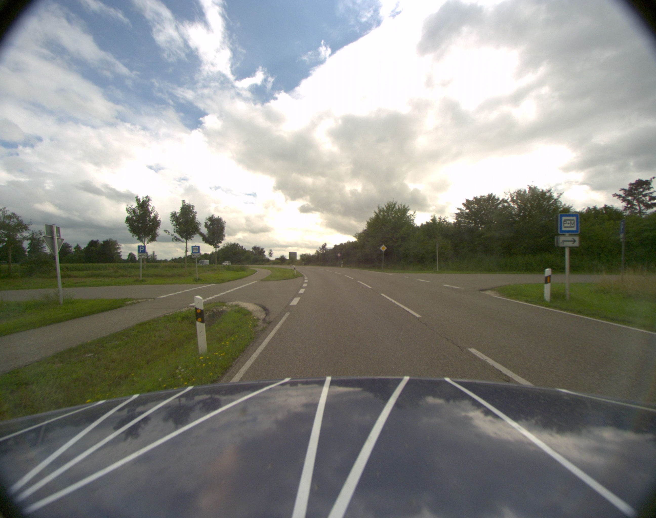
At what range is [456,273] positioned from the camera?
20018mm

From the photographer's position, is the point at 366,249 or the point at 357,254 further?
the point at 357,254

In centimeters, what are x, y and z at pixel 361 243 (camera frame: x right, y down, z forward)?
(560, -317, 3978)

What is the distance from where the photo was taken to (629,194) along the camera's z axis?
22662 millimetres

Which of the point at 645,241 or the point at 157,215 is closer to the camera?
the point at 645,241

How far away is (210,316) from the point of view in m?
7.74

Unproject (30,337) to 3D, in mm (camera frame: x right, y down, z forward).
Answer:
(-7811, 1970, 6026)

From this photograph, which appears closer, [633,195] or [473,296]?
[473,296]

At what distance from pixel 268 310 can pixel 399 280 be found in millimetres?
10318

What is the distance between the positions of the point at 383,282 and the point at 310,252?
57.2 metres

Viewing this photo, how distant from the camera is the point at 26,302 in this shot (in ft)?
35.9

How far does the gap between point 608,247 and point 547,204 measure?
5.23 m

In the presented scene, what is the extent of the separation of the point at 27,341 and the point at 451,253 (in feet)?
95.7

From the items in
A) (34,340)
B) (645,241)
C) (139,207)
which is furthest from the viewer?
(139,207)

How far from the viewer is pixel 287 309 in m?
8.14

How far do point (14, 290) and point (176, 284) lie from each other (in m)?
9.16

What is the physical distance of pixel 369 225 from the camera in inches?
1344

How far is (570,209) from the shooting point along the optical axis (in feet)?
68.3

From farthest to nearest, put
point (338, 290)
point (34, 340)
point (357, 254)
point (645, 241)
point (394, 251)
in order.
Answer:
point (357, 254)
point (394, 251)
point (645, 241)
point (338, 290)
point (34, 340)

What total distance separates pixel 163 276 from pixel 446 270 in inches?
1061

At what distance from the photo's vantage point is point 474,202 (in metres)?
26.6

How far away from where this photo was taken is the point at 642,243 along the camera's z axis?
16.7 meters

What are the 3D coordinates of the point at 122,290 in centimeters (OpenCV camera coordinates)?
(-1324, 183, 1472)
